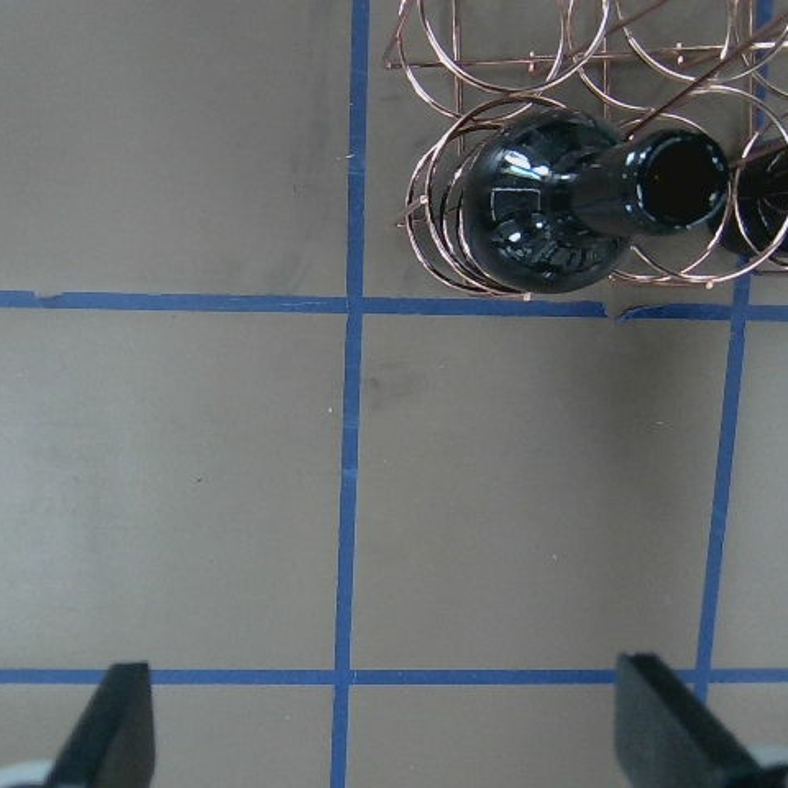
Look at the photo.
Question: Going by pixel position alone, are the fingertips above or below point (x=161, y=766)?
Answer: Above.

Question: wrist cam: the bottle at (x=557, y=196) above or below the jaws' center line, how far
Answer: 11.9 cm up.

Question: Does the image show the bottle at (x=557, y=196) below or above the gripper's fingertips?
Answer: Above.

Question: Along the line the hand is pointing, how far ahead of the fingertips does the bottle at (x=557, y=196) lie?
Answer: 12.1 cm.

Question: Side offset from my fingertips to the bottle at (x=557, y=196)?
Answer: 7.1 cm right.

